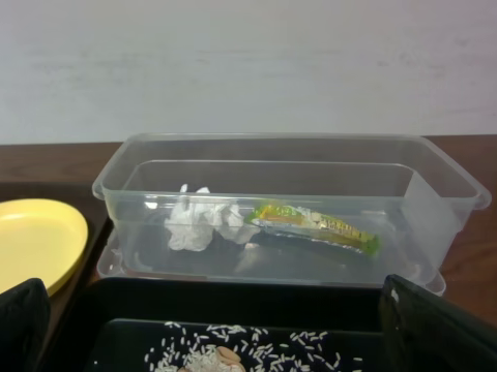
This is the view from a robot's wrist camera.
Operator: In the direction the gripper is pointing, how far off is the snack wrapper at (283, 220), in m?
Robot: 0.173 m
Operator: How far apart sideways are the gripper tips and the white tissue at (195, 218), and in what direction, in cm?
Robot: left: 1.1 cm
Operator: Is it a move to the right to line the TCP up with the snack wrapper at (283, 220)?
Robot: yes
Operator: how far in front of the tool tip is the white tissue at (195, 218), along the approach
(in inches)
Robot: 7.0 in
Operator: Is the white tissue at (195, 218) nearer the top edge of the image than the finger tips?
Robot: yes
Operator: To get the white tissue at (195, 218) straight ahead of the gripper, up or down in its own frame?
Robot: down
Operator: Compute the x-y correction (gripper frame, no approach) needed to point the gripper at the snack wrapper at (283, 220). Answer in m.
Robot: right: 0.063 m, then down: 0.074 m
